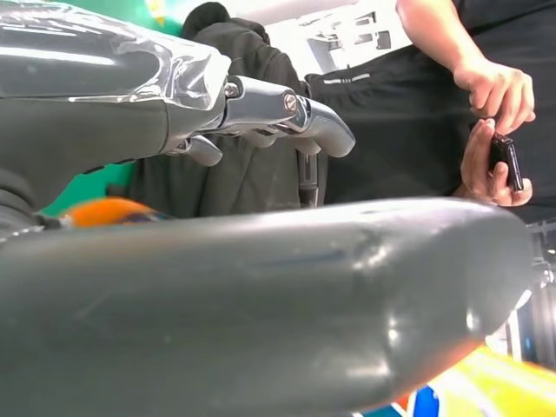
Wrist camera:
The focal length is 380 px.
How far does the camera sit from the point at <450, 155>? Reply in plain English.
From where the picture was taken, the point at <450, 155> is about 25.5 inches away.

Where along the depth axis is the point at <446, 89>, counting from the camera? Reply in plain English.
The point at <446, 89> has a depth from the camera of 25.3 inches.

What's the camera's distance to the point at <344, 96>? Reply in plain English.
The depth of the point at <344, 96> is 26.7 inches.

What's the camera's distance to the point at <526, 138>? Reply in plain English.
The camera sees the point at <526, 138> at a depth of 24.6 inches.

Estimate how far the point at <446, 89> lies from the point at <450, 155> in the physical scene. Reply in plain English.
The distance from the point at <450, 155> to the point at <446, 89> is 4.4 inches.

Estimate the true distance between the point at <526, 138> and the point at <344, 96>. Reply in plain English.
The 3D distance between the point at <526, 138> and the point at <344, 96> comes to 12.2 inches.

